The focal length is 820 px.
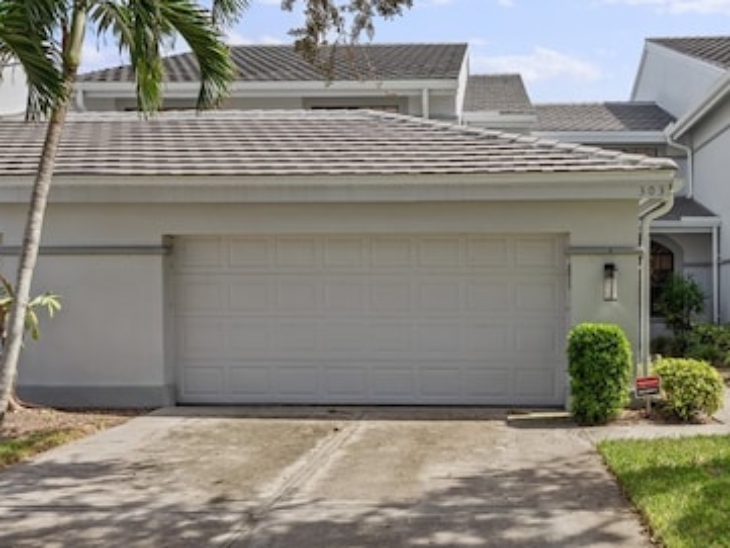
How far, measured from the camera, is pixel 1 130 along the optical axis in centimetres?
1393

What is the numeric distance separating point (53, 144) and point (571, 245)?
5.97 m

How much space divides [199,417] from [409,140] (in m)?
4.76

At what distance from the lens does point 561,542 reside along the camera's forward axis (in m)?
5.02

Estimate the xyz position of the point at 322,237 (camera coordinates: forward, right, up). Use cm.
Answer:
(1082, -53, 47)

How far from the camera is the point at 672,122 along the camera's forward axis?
21.5m

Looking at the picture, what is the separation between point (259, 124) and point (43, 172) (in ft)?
16.8

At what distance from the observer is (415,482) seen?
6.71 metres

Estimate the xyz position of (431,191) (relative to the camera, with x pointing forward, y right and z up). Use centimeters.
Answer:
(1016, 84, 102)

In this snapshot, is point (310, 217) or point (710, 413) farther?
point (310, 217)

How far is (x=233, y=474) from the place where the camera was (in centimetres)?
723

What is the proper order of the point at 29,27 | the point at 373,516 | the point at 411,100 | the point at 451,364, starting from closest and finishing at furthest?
the point at 373,516 → the point at 29,27 → the point at 451,364 → the point at 411,100

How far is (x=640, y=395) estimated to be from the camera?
9.16 metres

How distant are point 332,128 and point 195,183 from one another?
3.18 m

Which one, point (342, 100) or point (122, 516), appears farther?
point (342, 100)

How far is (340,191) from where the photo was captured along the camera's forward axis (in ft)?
34.2

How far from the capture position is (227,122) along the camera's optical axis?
14.1 metres

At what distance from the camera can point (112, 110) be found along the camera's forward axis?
63.4ft

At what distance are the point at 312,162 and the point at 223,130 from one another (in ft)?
10.1

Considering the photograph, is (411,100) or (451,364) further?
(411,100)

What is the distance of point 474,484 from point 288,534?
5.94 ft

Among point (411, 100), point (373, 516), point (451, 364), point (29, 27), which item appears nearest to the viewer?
point (373, 516)

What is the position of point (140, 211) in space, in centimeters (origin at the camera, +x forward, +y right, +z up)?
(1093, -284, 79)
